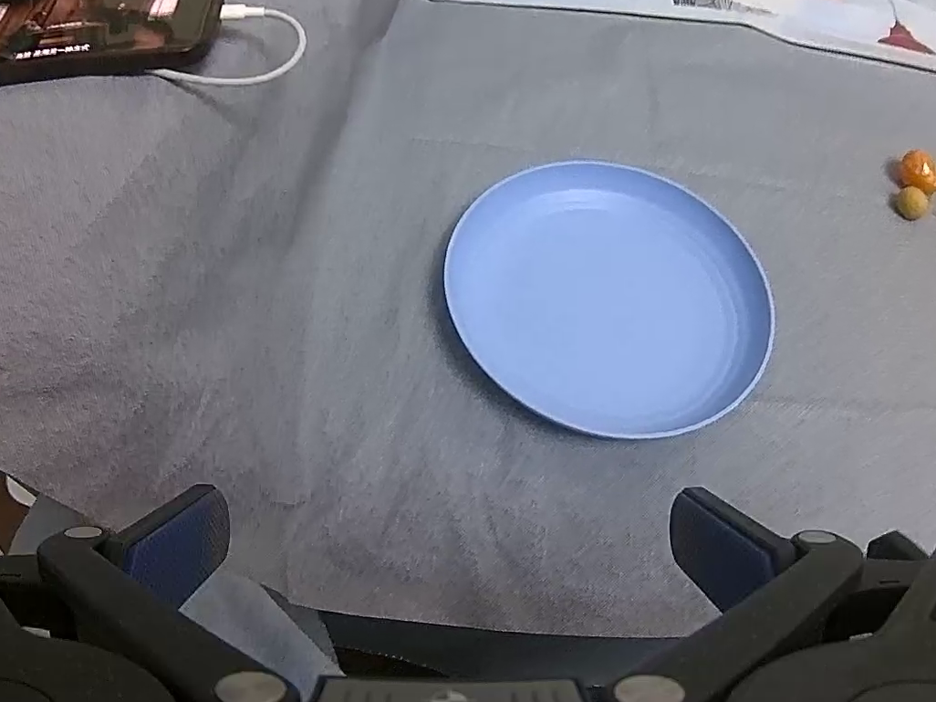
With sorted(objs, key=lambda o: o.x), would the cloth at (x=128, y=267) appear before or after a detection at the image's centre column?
before
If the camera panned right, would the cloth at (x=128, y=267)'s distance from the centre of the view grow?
yes
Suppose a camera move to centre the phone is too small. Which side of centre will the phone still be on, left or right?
left
